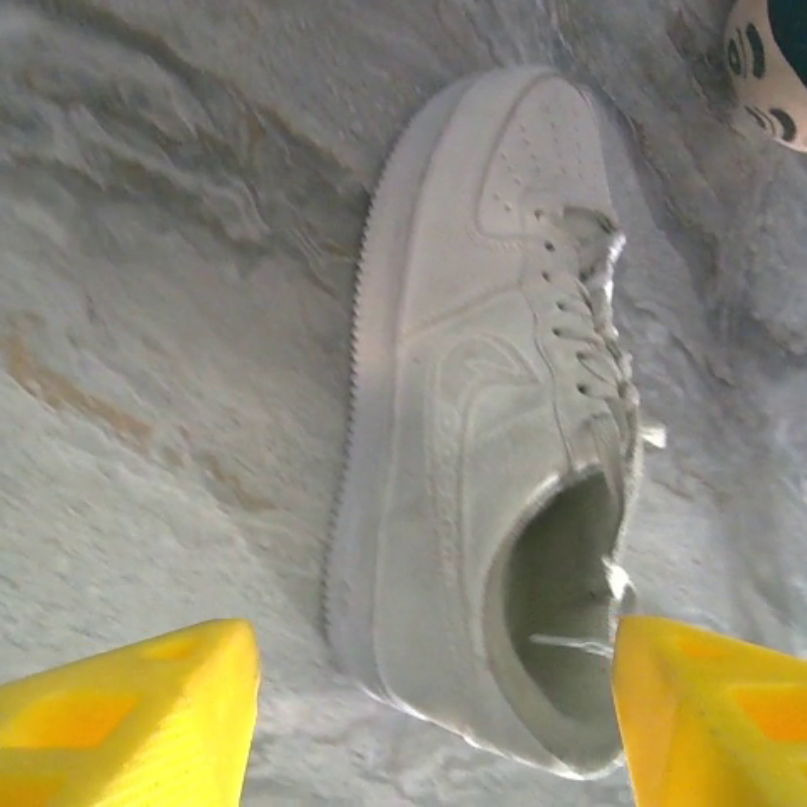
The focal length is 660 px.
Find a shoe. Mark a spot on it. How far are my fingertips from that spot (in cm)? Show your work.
Where the fingertips would meet: at (434, 652), depth ≈ 9.3 cm
Shoe: at (468, 421), depth ≈ 22.7 cm
Forward = object depth − fingertip depth = 22.7 − 9.3 = 13.4 cm
Right of the fingertips ≈ 1.3 cm
Down from the fingertips ≈ -2.9 cm
Total distance = √(forward² + right² + down²) = √(13.4² + 1.3² + (-2.9)²) = 13.8 cm
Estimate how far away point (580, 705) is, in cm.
21.1
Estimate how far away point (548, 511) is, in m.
0.250
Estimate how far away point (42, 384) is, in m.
0.210
